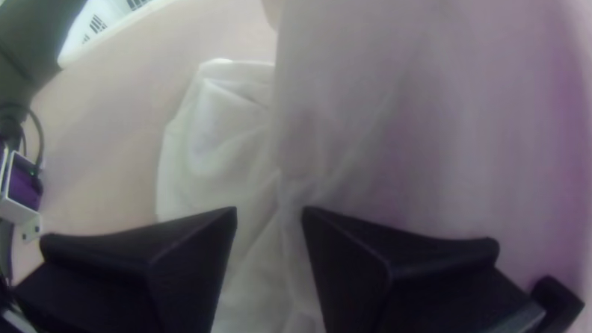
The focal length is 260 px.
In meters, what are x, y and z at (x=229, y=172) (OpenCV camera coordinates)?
(-0.047, 0.005, 0.179)

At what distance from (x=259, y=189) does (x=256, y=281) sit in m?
0.06

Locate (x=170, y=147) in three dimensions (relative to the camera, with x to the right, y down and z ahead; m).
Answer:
(-0.105, -0.015, 0.198)

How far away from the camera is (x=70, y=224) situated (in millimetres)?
176

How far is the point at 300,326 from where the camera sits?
0.14 meters

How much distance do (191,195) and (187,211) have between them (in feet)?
0.04

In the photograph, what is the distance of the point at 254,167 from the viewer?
178mm

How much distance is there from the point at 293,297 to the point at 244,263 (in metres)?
0.04

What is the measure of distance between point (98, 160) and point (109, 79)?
0.12 m

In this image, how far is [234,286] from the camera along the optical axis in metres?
0.15

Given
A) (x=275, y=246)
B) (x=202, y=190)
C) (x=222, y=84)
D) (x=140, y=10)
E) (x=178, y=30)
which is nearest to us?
(x=275, y=246)

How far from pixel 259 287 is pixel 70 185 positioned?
8.88 inches

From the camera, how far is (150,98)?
0.22 metres

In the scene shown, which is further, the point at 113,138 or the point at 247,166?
the point at 113,138

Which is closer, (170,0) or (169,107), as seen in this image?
(169,107)

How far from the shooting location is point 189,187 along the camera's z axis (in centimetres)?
17.9

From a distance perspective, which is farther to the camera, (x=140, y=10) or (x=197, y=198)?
(x=140, y=10)

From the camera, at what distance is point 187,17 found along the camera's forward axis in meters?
0.28

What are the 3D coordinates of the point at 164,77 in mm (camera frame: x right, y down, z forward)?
(-138, -94, 235)

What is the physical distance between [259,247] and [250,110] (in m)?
0.10

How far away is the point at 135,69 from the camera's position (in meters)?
0.25

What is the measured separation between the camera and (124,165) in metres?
0.20

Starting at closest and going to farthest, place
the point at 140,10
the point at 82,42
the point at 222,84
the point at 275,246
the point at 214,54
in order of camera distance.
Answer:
the point at 275,246, the point at 222,84, the point at 214,54, the point at 140,10, the point at 82,42
